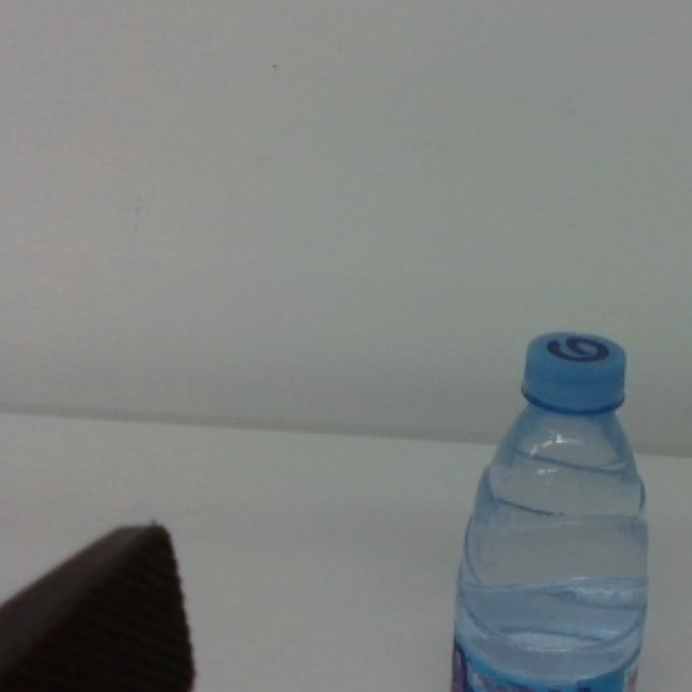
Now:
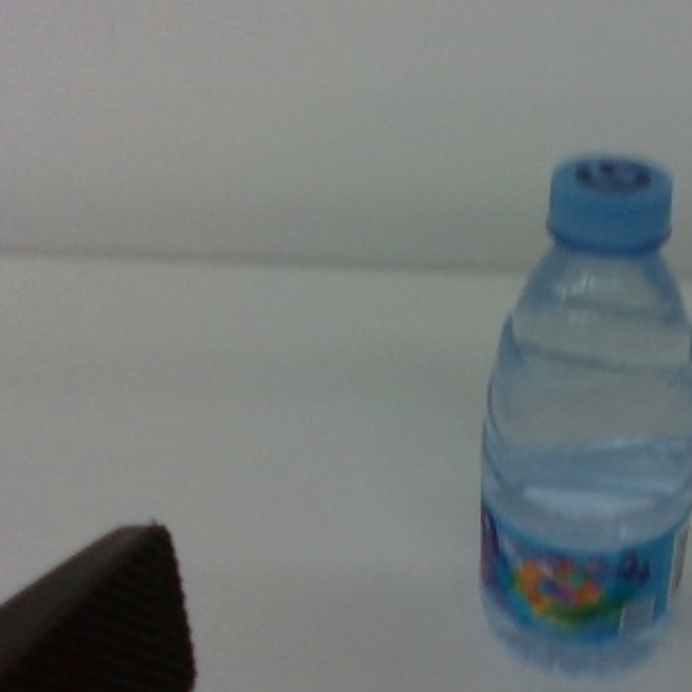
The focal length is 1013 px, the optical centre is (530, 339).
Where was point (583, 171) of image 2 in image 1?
[553, 345]
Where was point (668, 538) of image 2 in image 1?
[619, 675]
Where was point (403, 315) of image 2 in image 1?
[386, 477]
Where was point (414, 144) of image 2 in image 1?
[404, 323]
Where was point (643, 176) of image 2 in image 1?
[603, 349]
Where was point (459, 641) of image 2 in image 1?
out of view
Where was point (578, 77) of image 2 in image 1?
[554, 269]
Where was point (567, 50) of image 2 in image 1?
[544, 245]
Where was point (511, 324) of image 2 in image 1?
[487, 474]
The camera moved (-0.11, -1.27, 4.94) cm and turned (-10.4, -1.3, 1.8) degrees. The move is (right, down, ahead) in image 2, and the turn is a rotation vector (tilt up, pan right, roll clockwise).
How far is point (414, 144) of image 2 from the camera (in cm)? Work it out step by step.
Match in image 1: (404, 323)
Lens distortion: small
Without the rotation = (404, 323) rotated by (10.4, 1.3, -1.8) degrees = (422, 141)
Shift in x = 422 - 414 = 8 px, too small to triangulate
Depth ≈ 58.7 cm
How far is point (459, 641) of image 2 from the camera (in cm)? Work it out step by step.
Match in image 1: out of view, so can't triangulate
Depth ≈ 34.6 cm
